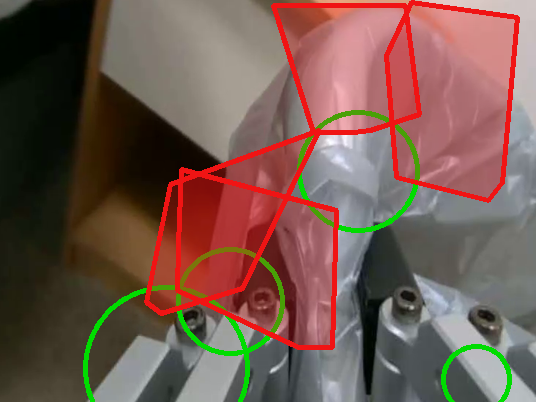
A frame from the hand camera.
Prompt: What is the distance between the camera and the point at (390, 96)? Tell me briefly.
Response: 5 inches.

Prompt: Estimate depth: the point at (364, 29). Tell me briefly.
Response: Estimated at 5 inches.

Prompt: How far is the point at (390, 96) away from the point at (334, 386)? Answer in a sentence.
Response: That's roughly 3 inches.

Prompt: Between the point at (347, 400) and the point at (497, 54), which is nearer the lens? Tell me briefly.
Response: The point at (347, 400).

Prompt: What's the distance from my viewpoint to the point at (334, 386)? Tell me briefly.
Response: About 4 inches.

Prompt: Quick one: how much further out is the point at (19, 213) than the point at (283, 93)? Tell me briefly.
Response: 16 inches behind.

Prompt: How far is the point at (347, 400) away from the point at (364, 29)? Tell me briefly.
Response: Around 3 inches.

